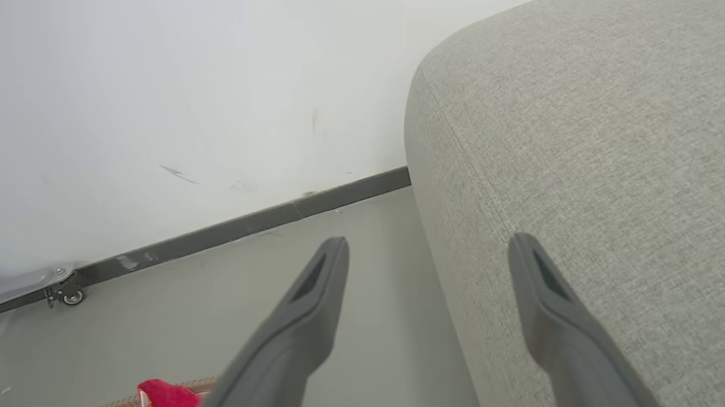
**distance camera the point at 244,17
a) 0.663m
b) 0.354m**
a)

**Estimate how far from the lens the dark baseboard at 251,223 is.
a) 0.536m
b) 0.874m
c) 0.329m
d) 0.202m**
b)

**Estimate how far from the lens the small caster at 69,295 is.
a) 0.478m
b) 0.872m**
b)

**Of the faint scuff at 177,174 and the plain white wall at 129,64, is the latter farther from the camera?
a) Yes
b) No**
b)

